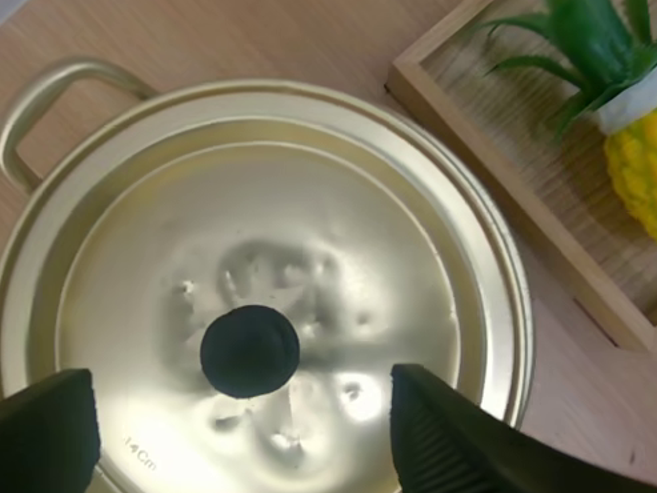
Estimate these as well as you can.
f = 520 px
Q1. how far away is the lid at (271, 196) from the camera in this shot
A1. I'd estimate 17.0 cm.

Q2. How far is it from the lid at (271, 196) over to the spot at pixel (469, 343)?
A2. Just about 8.0 cm.

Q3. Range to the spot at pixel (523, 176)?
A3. Looks like 23.2 cm.

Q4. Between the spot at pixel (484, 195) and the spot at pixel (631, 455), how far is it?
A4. Roughly 15.1 cm.

